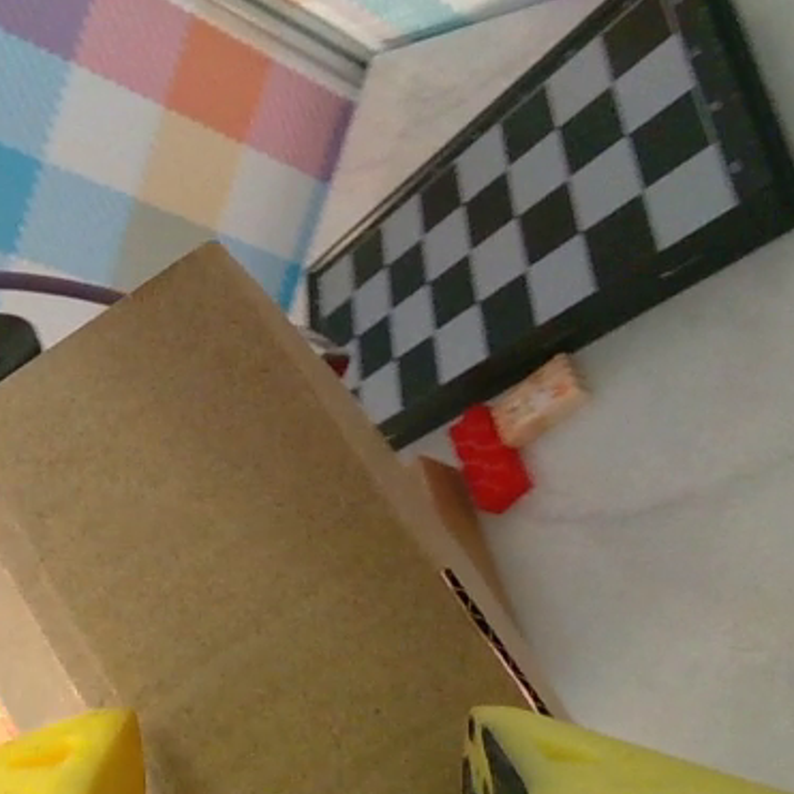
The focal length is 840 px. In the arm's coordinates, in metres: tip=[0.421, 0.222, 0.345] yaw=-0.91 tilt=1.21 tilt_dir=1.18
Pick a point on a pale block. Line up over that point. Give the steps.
Pale block: pixel (540, 403)
Spot straight below the gripper: (349, 757)
Gap right in the picture ≈ -0.179 m (measured parallel to the ground, though from here the point appears right of the landing spot)
Gap up in the picture ≈ 0.237 m
Picture right, in the arm's axes = (cos(yaw), sin(yaw)) = (cos(-0.91), sin(-0.91)) = (0.614, -0.790)
Picture up, in the arm's axes = (-sin(yaw), cos(yaw)) = (0.790, 0.614)
Move = gap right · picture right + gap up · picture up = -0.179 · (0.614, -0.790) + 0.237 · (0.790, 0.614) = (0.077, 0.287) m
New position = tip + move = (0.421, 0.222) + (0.077, 0.287) = (0.498, 0.509) m
Length of the move = √(0.077² + 0.287²) = 0.297 m
Already lined up (within 0.02 m)? 0.297 ≥ 0.02, so no
